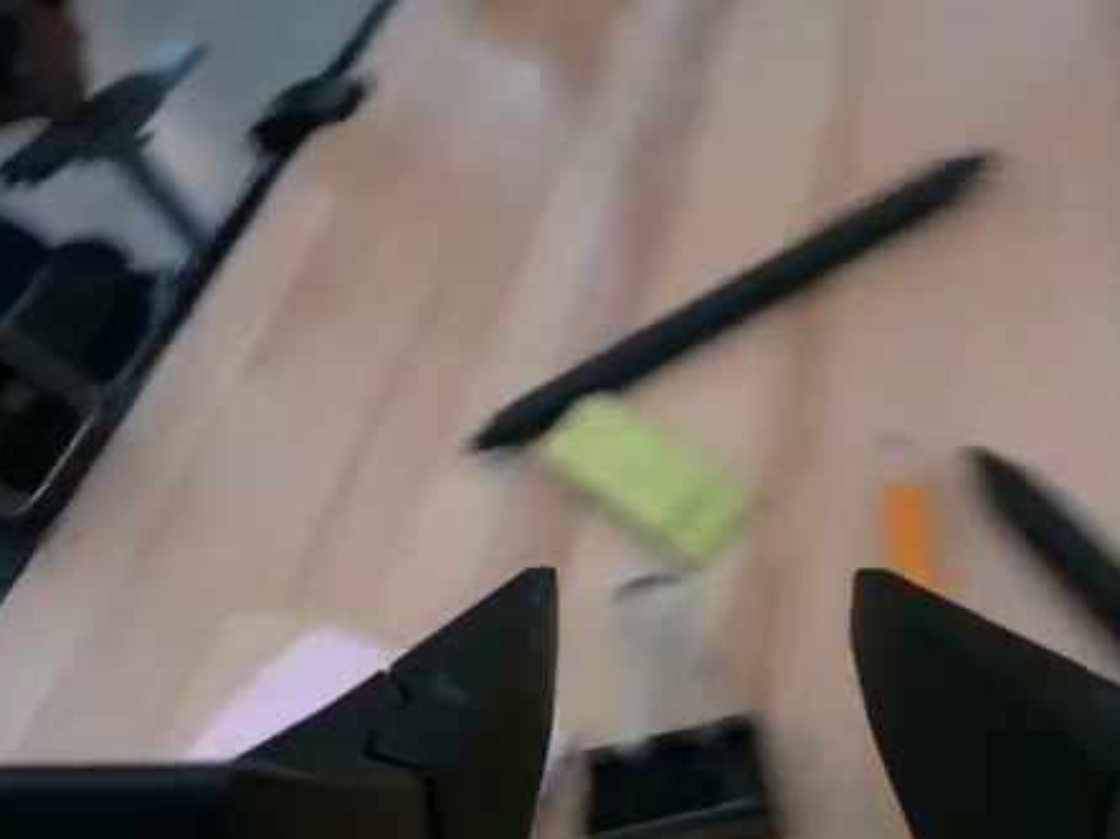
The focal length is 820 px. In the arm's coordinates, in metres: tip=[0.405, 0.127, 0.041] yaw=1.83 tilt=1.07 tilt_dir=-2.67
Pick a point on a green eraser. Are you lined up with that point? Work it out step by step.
Green eraser: pixel (642, 477)
Going straight down, the gripper lands at: (784, 726)
Error right in the image: about -0.024 m
Error up in the image: about 0.056 m
Image right, in the arm's axes = (cos(yaw), sin(yaw)) = (cos(1.83), sin(1.83)) = (-0.256, 0.967)
Image up, in the arm's axes = (-sin(yaw), cos(yaw)) = (-0.967, -0.256)
Move = error right * image right + error up * image up = -0.024 * (-0.256, 0.967) + 0.056 * (-0.967, -0.256) = (-0.048, -0.038) m
Target = tip + move = (0.405, 0.127) + (-0.048, -0.038) = (0.357, 0.089) m
Length of the move = sqrt((-0.048)^2 + (-0.038)^2) = 0.061 m
Lined up (within 0.02 m)? 0.061 >= 0.02, so no
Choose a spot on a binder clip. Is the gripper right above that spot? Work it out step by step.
Binder clip: pixel (667, 779)
Going straight down, the gripper lands at: (784, 726)
Error right in the image: about -0.019 m
Error up in the image: about -0.010 m
Image right, in the arm's axes = (cos(yaw), sin(yaw)) = (cos(1.83), sin(1.83)) = (-0.256, 0.967)
Image up, in the arm's axes = (-sin(yaw), cos(yaw)) = (-0.967, -0.256)
Move = error right * image right + error up * image up = -0.019 * (-0.256, 0.967) + (-0.010) * (-0.967, -0.256) = (0.015, -0.016) m
Target = tip + move = (0.405, 0.127) + (0.015, -0.016) = (0.420, 0.111) m
Length of the move = sqrt(0.015^2 + (-0.016)^2) = 0.022 m
Lined up (within 0.02 m)? 0.022 >= 0.02, so no
